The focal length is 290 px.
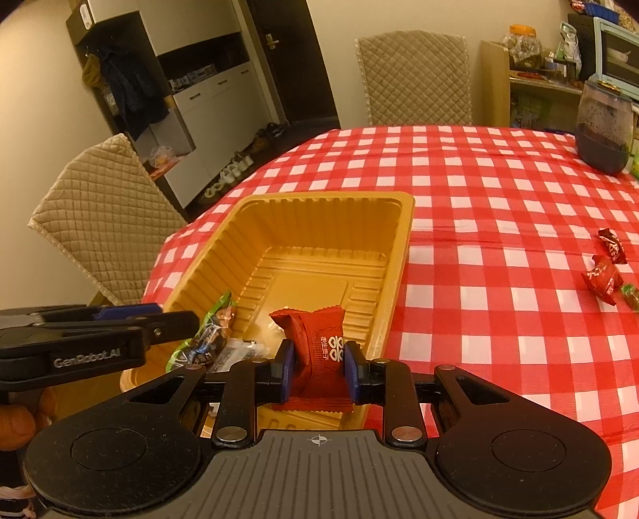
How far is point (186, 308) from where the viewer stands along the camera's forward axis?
0.28 m

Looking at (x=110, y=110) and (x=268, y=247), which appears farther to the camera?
(x=110, y=110)

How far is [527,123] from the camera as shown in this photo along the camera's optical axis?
38.02 inches

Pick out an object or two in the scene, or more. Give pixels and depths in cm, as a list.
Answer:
- yellow tray [393, 256]: 23.7 cm
- red snack packet [320, 351]: 13.1 cm

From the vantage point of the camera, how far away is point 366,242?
331 millimetres

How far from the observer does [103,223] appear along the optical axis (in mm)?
709

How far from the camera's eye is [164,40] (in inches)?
58.23

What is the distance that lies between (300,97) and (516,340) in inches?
129.59

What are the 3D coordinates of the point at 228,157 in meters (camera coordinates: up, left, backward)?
(1.043, 0.796, -2.424)

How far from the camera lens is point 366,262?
0.33 meters

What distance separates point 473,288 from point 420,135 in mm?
398

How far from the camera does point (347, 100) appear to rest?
1.27 m

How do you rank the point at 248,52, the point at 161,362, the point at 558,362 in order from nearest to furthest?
the point at 558,362, the point at 161,362, the point at 248,52

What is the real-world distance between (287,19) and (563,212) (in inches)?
123.91

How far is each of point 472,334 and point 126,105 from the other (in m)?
2.30

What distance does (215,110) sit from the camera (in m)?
2.16

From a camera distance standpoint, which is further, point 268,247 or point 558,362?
point 268,247

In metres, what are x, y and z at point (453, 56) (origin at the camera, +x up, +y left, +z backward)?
(0.813, -0.502, -0.803)
